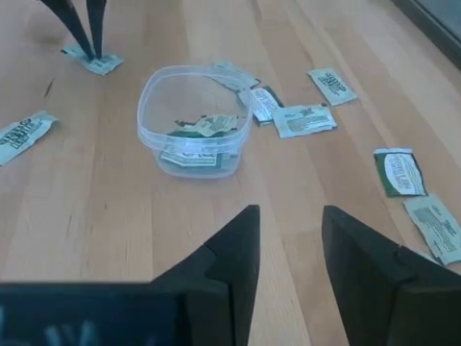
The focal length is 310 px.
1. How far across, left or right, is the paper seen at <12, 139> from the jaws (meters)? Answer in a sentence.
The sideways correction needed to align the end effector with the paper seen at <12, 139> is 0.230 meters to the left.
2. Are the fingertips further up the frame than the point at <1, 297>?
Yes.
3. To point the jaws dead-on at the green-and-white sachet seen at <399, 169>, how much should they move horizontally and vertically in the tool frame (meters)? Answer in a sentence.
The sideways and vertical offset from the gripper's axis to the green-and-white sachet seen at <399, 169> is 0.113 meters to the right and 0.041 meters down.
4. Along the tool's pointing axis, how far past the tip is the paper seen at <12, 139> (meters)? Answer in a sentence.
The paper seen at <12, 139> lies ahead of the gripper tips, along the gripper axis, by 0.164 meters.
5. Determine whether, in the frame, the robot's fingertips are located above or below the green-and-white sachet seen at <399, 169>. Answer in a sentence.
The robot's fingertips appear below the green-and-white sachet seen at <399, 169> in the frame.
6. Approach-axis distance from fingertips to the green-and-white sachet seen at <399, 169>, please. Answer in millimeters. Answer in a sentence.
The gripper's remaining advance to be level with the green-and-white sachet seen at <399, 169> is 169 millimeters.
